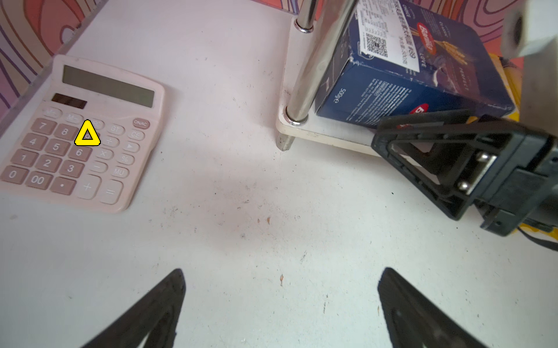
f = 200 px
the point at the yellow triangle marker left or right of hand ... left
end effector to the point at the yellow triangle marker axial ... 14.6 centimeters
